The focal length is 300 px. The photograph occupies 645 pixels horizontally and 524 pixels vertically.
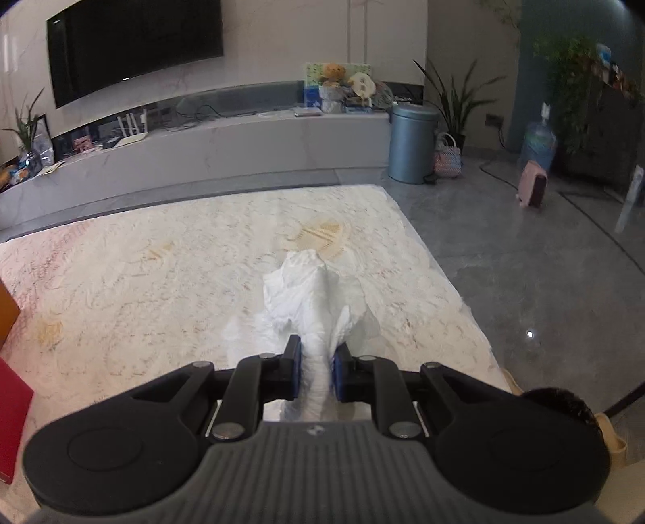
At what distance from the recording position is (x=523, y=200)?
1263 mm

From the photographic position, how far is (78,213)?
1343mm

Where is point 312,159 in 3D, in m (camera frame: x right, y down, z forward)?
(-0.035, -0.588, 1.495)

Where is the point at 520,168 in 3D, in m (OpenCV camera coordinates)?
(1.411, -0.725, 1.667)

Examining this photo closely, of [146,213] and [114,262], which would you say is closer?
[114,262]

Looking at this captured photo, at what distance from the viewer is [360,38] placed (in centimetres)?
127.1

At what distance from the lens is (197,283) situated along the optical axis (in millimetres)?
298

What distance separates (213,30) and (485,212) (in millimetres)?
1615

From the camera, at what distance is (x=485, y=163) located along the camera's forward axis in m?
1.708

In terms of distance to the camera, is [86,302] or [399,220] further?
[399,220]

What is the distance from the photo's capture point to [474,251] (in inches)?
38.90

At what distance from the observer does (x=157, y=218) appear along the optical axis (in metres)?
0.406

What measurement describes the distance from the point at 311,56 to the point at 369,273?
1.563 m

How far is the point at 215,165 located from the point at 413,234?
4.514 feet

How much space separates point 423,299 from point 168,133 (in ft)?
5.187

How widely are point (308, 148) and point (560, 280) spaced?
1311 millimetres

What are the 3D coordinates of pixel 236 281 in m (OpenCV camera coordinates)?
(-0.084, 0.010, 0.299)

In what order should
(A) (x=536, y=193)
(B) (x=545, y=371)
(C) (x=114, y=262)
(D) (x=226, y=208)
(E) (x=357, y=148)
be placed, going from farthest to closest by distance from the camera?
(E) (x=357, y=148) → (A) (x=536, y=193) → (B) (x=545, y=371) → (D) (x=226, y=208) → (C) (x=114, y=262)

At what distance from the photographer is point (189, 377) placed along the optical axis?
0.252ft

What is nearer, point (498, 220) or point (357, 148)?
point (498, 220)

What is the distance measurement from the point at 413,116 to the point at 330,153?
0.481m

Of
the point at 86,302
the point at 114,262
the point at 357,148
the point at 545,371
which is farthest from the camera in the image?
the point at 357,148

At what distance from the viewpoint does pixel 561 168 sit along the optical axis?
158.6 cm
